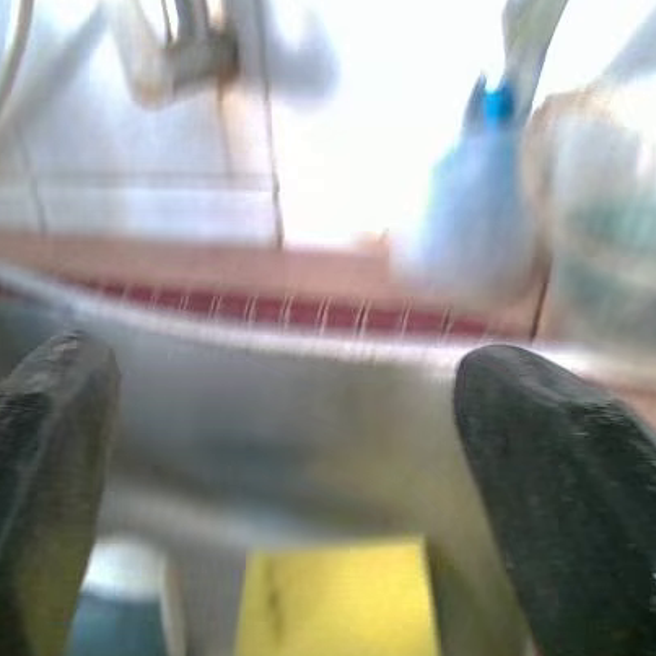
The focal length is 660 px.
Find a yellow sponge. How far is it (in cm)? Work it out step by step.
Pixel: (334, 619)
Edge pixels: (240, 617), (435, 617)
Size in the image = 435 - 240 = 195 px
True size ~ 9.4 cm
Depth = focal length * true size / size in the image = 660 * 9.4 / 195 = 31.8 cm
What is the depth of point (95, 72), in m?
0.393
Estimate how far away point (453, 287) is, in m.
0.284
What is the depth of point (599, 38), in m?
0.273
